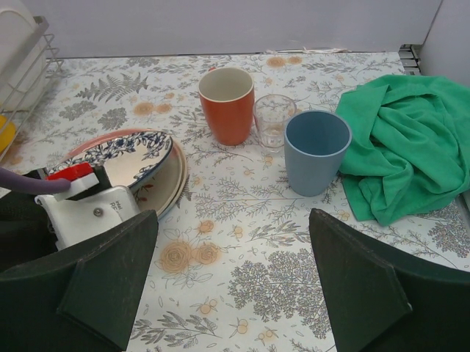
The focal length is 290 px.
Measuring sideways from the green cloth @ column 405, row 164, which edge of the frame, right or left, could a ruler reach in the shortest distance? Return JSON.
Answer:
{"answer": "right"}
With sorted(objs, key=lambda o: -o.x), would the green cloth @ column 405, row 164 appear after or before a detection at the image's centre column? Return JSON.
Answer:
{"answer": "before"}
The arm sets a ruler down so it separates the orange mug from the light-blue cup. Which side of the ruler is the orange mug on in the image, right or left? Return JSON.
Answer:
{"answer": "left"}
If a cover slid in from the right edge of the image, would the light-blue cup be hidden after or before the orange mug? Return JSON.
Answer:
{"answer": "before"}
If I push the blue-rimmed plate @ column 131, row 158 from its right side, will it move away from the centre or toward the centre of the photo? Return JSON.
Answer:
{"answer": "away from the centre"}
